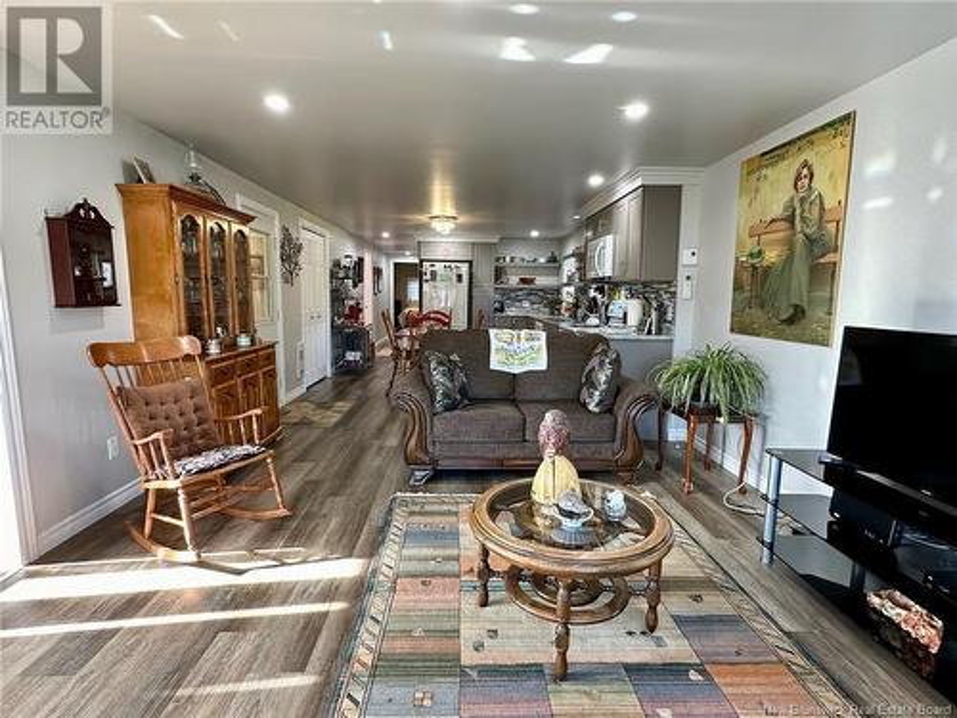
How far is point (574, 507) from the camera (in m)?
1.835
